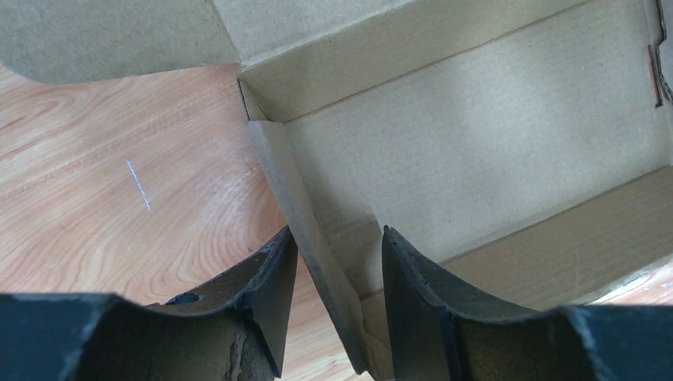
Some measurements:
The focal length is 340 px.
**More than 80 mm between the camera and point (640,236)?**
Yes.

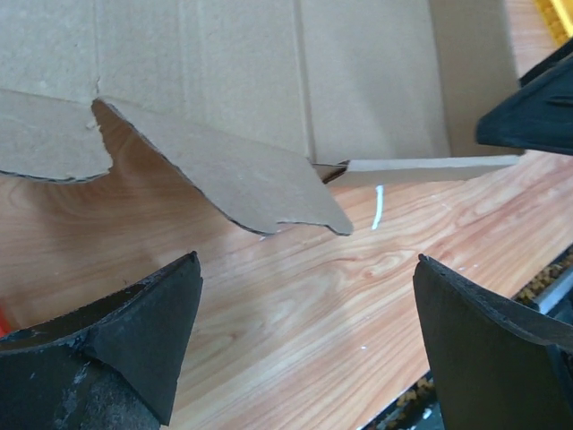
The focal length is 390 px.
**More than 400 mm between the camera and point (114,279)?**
No.

